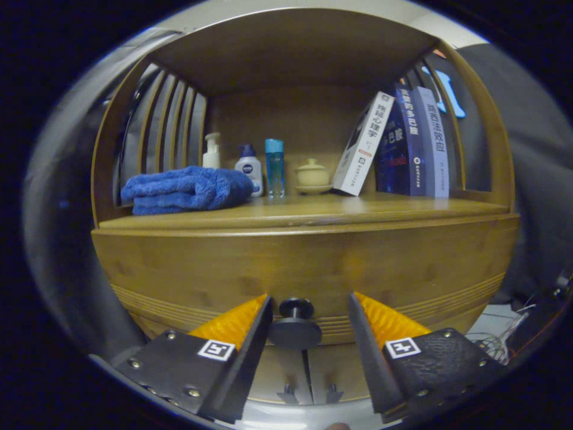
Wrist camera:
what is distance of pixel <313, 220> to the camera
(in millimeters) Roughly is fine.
141mm
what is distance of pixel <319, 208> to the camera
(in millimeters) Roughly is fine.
180mm
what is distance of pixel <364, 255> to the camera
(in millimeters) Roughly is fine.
131mm
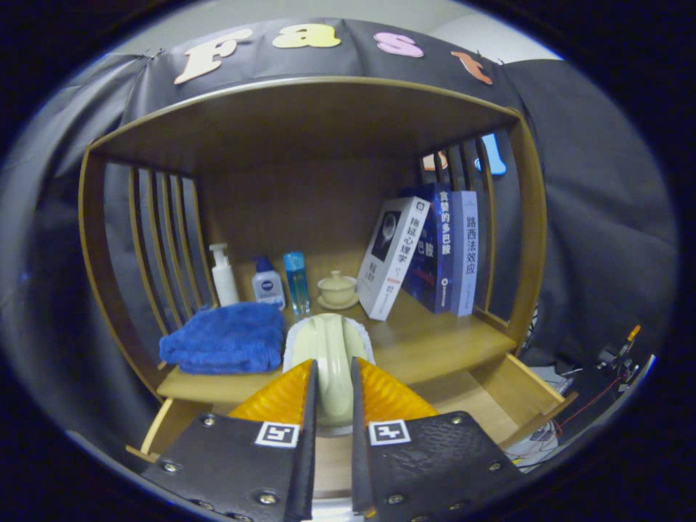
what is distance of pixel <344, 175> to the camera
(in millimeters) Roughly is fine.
522mm
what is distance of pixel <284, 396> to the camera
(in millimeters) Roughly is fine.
87mm
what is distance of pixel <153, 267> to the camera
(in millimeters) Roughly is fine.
272mm
